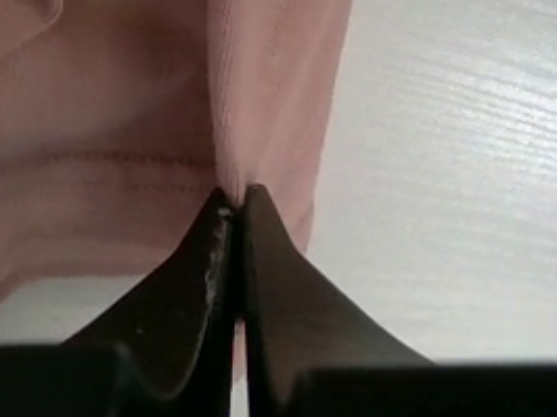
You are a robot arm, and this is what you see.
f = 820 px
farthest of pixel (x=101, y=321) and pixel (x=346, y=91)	Pixel (x=346, y=91)
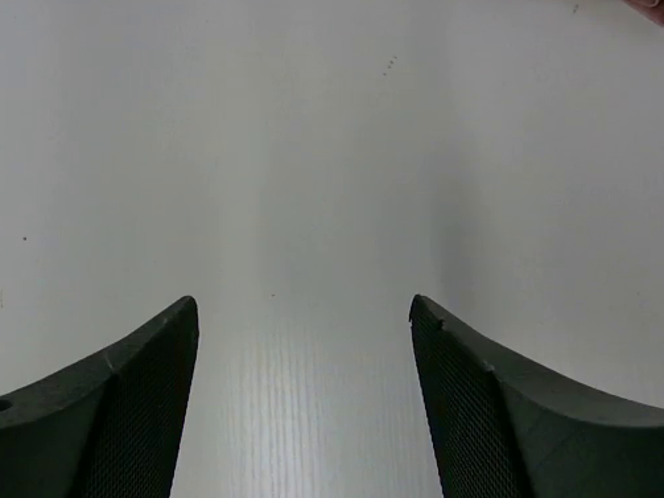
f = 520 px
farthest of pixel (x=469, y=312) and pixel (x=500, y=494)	Pixel (x=469, y=312)
